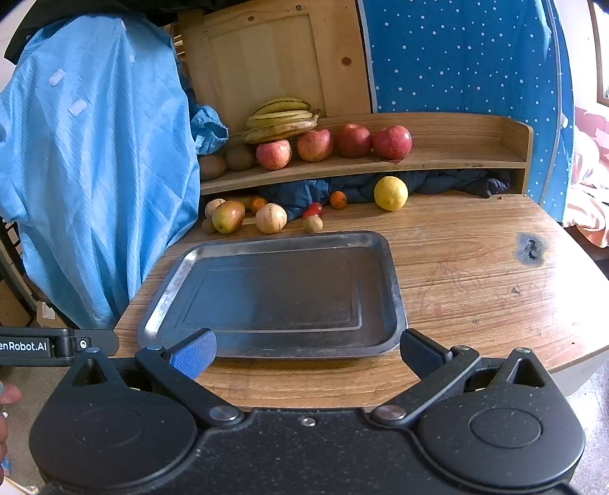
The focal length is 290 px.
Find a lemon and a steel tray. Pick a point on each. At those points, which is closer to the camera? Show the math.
Lemon: at (390, 189), depth ≈ 41.3 cm
Steel tray: at (284, 296), depth ≈ 31.9 cm
Compare the depths: 31.9 < 41.3
Closer: steel tray
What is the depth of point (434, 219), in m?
0.40
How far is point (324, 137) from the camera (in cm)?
46.2
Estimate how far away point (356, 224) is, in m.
0.43
